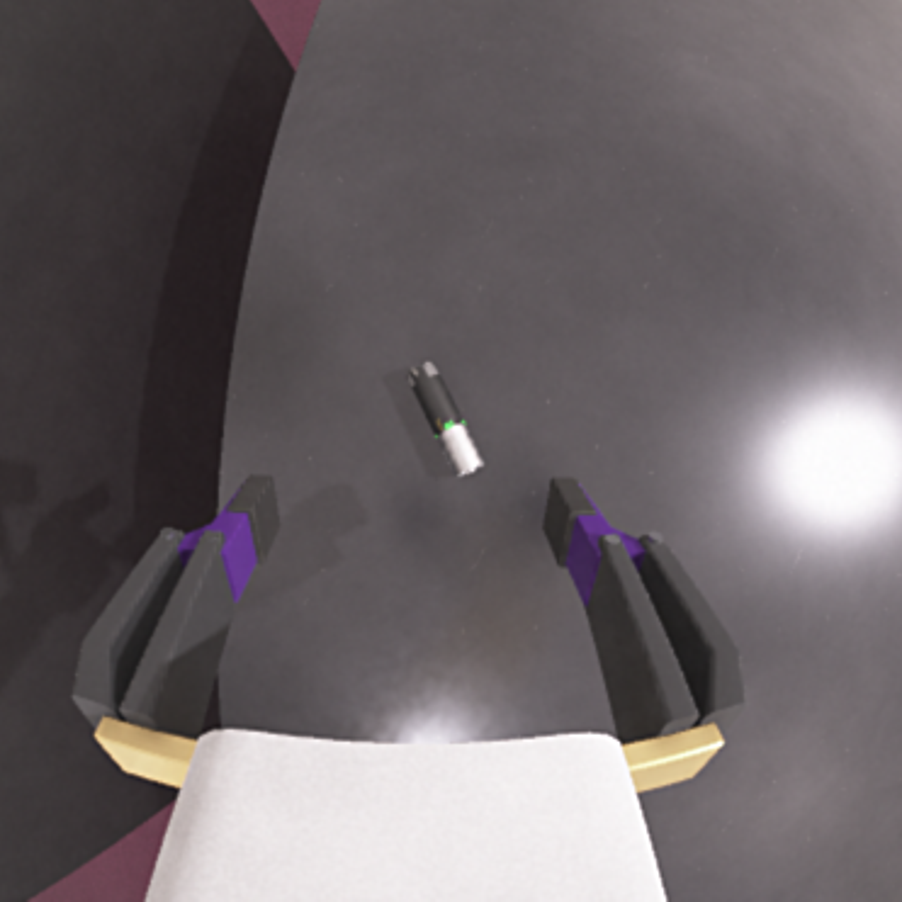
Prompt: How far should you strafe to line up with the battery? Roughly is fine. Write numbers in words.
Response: right seventeen millimetres

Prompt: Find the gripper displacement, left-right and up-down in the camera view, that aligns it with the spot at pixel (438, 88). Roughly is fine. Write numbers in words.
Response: right twenty-one millimetres, up two hundred thirty-one millimetres

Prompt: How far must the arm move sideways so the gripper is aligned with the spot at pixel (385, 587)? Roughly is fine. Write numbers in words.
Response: left sixteen millimetres

